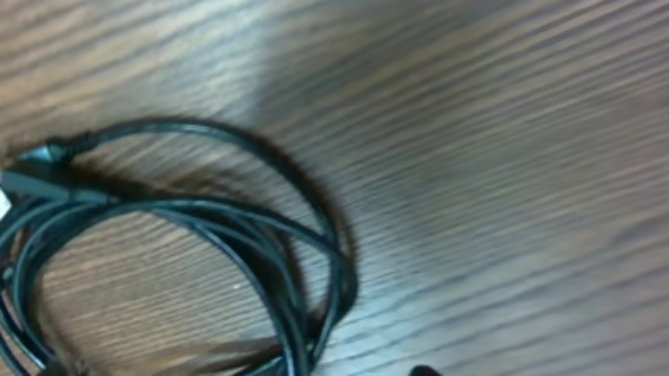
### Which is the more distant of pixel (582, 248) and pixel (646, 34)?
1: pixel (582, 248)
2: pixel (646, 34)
1

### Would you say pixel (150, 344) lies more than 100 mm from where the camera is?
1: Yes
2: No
1

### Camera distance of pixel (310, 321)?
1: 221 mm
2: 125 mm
1

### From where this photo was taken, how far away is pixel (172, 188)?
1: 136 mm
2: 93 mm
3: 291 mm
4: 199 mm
4

